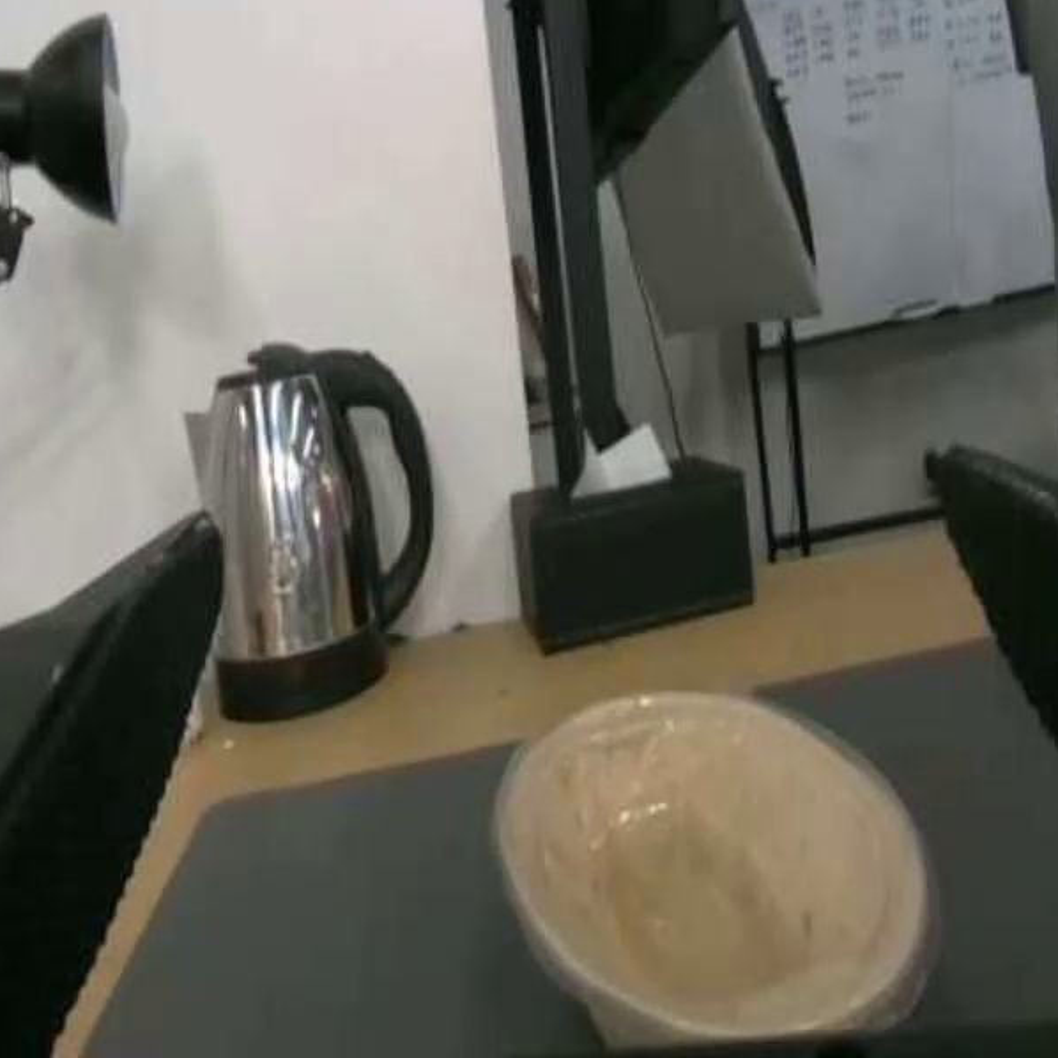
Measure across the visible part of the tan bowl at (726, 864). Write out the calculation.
Physical size ≈ 14.7 cm
Edges: (506, 880), (922, 850)
Apparent size = sqrt((922 - 506)^2 + (880 - 850)^2) = 417 px
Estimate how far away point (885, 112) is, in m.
2.66
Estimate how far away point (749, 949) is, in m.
0.34
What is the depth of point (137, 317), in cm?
84.3
